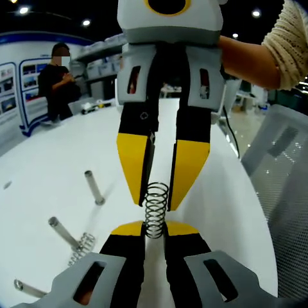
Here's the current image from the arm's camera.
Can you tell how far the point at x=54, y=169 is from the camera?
approximately 28.2 cm
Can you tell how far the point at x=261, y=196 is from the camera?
approximately 19.1 cm
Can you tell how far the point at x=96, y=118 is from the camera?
approximately 78.2 cm
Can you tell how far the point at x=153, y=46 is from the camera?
approximately 8.5 cm
